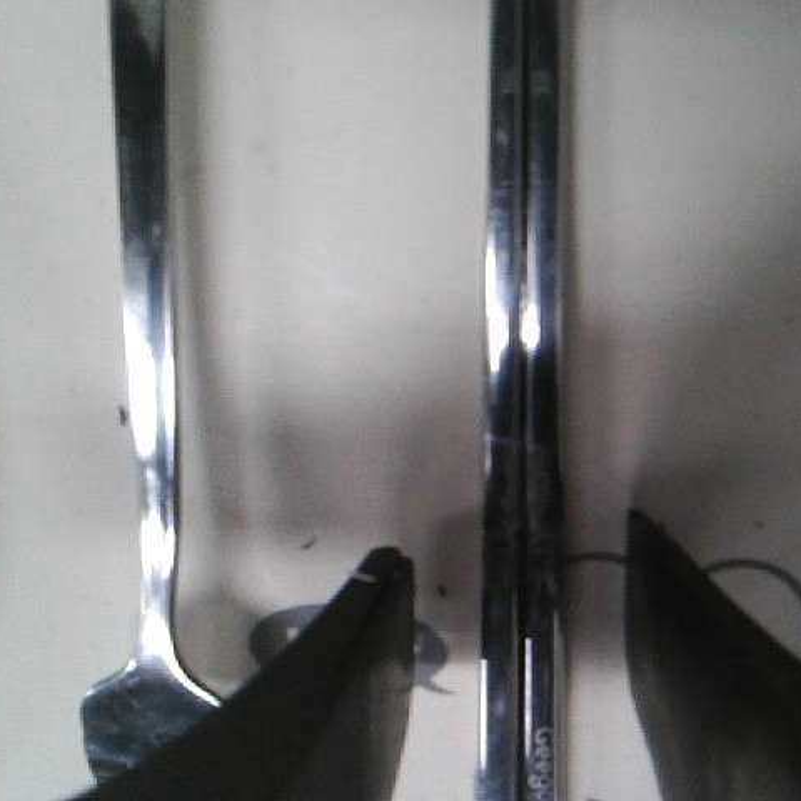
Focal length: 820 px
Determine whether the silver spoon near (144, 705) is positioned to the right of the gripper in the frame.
No.
